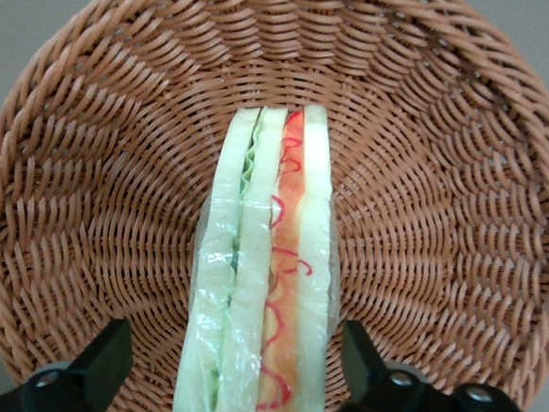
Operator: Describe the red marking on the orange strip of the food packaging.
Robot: The orange strip has thin, curly red squiggles along it.
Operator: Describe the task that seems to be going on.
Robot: The gripper seems to be picking up a wrapped food item or placing it down.
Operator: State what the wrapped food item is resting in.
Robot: It is resting in a round, brown woven basket.
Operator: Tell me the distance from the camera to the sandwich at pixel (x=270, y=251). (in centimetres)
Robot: 13.6
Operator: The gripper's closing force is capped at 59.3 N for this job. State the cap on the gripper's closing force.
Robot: The gripper's closing force is capped at 59.3 N.
